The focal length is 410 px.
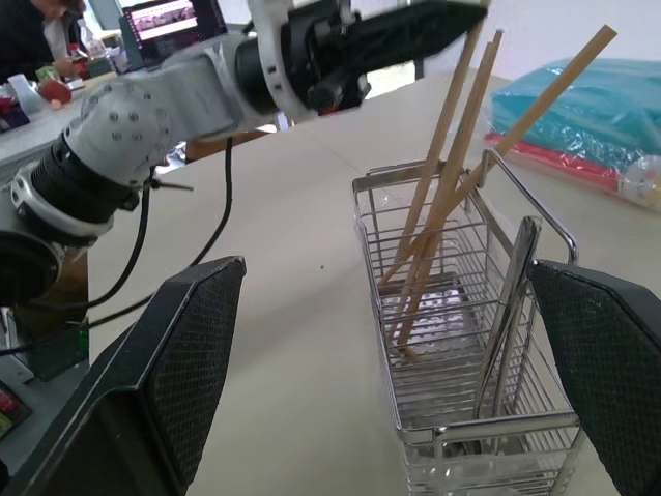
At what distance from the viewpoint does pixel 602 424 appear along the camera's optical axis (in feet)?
0.247

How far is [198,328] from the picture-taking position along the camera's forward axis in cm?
7.2

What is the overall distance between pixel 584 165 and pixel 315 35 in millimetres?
384

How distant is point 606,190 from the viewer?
45.4 cm

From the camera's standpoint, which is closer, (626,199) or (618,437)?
(618,437)

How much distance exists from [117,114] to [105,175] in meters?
0.041

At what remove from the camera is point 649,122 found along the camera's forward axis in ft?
1.414

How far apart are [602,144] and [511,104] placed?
120 millimetres

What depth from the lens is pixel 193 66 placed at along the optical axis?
24.2 centimetres

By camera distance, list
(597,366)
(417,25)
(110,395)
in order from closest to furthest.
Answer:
(110,395) < (597,366) < (417,25)

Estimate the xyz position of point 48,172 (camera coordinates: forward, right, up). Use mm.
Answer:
(253, -179, 48)

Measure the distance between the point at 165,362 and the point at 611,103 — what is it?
55.6 cm

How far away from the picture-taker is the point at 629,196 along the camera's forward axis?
43.4 cm

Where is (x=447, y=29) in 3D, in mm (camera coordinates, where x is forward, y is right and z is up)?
(209, 60, 112)

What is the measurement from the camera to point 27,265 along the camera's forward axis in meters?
0.263

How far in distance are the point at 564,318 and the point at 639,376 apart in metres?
0.023

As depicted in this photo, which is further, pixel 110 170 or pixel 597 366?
pixel 110 170

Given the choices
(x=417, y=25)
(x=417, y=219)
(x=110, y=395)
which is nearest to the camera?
(x=110, y=395)

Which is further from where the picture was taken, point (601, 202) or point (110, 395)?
point (601, 202)

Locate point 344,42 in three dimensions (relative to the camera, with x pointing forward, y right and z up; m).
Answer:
(0.219, 0.008, 0.111)

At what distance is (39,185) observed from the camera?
255 millimetres

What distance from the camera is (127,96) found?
238 mm

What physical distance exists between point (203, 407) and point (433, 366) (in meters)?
0.284
